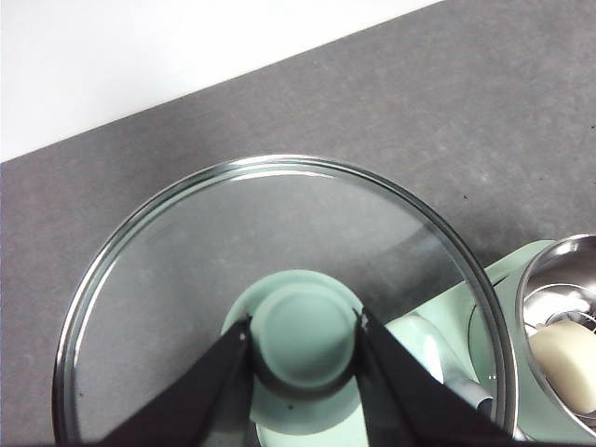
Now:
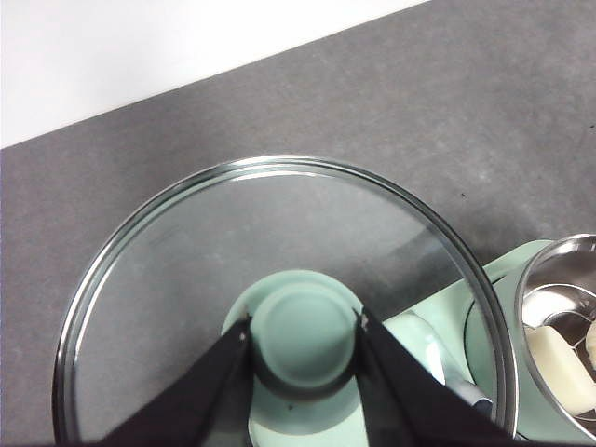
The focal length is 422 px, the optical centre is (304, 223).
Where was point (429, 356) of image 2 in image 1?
[429, 356]
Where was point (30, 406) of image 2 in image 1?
[41, 411]
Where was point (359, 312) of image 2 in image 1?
on the gripper
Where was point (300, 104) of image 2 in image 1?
[302, 110]
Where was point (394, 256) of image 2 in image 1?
[397, 258]
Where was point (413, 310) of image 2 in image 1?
[416, 311]
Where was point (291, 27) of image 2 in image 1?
[292, 35]
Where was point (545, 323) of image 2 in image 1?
[547, 323]
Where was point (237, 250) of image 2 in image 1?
[243, 255]
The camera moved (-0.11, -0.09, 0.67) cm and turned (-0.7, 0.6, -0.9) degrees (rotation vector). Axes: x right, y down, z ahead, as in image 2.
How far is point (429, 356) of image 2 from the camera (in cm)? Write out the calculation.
In image 1: (429, 356)
Lens distortion: small
Without the rotation = (429, 356) rotated by (0.7, -0.6, 0.9) degrees = (422, 352)
Disparity in x = 422 - 429 = -7 px, too small to triangulate
Depth: about 33.4 cm
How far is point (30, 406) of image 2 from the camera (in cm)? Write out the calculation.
In image 1: (41, 411)
Lens distortion: small
Without the rotation = (41, 411) rotated by (0.7, -0.6, 0.9) degrees = (33, 402)
Disparity in y = 402 - 406 = -4 px, too small to triangulate
Depth: about 37.4 cm
